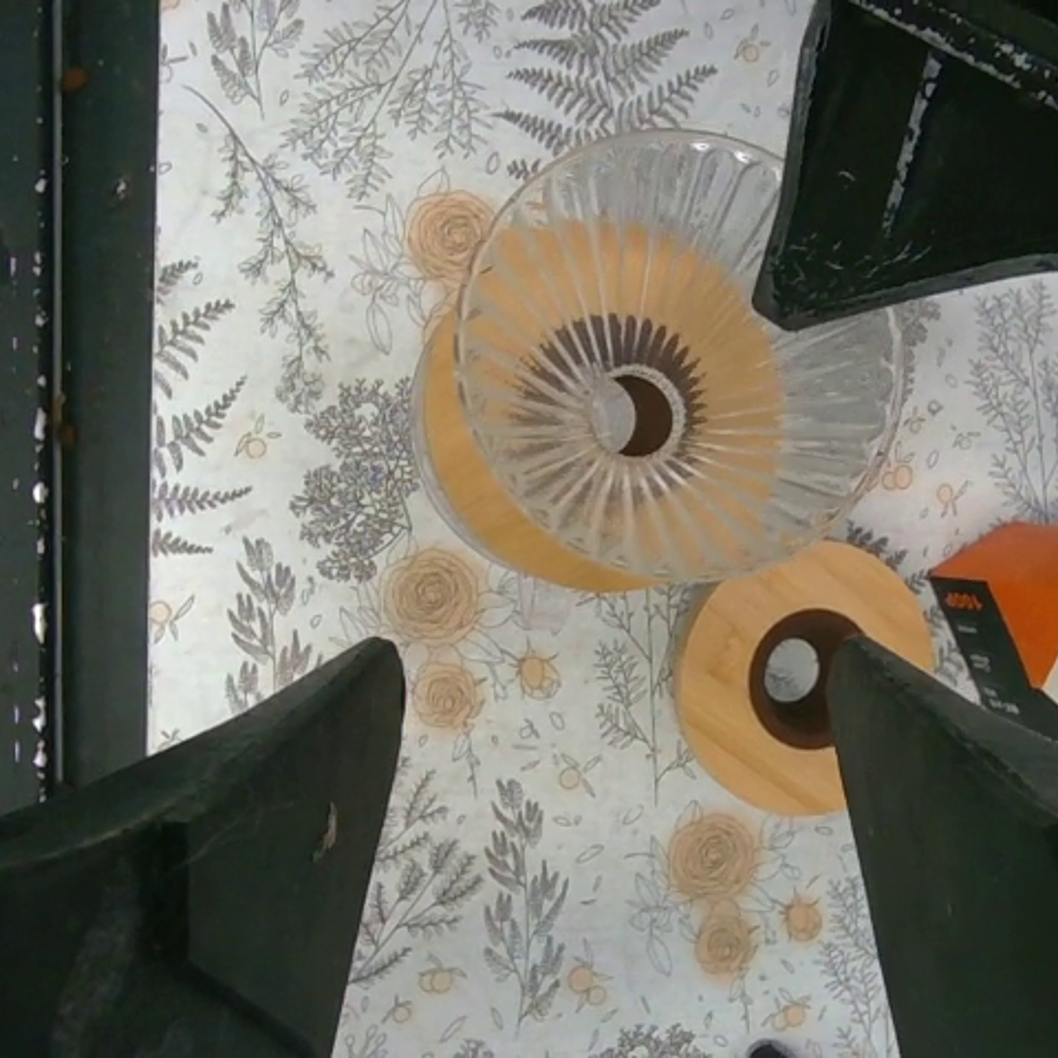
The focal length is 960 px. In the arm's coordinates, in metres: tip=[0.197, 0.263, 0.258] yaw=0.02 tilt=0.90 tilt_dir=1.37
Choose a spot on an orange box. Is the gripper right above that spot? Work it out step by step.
Orange box: at (1052, 629)
Going straight down, the gripper lands at: (461, 580)
Gap right in the image ≈ 0.232 m
Gap up in the image ≈ -0.022 m
Image right, in the arm's axes = (cos(yaw), sin(yaw)) = (cos(0.02), sin(0.02)) = (1.000, 0.020)
Image up, in the arm's axes = (-sin(yaw), cos(yaw)) = (-0.020, 1.000)
Move = gap right × image right + gap up × image up = 0.232 × (1.000, 0.020) + (-0.022) × (-0.020, 1.000) = (0.232, -0.017) m
Goal = tip + move = (0.197, 0.263) + (0.232, -0.017) = (0.429, 0.246) m
Length of the move = √(0.232² + (-0.017)²) = 0.233 m
Lined up (within 0.02 m)? 0.233 ≥ 0.02, so no
